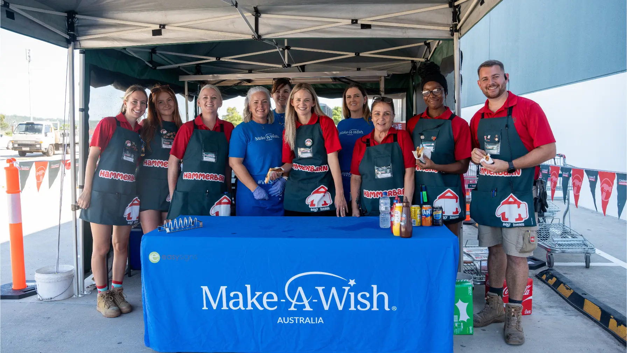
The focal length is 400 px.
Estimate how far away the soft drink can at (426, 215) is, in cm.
246.1
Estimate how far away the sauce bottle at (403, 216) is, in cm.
216.2
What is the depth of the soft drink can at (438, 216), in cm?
246.9
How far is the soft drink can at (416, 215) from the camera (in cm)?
246.9
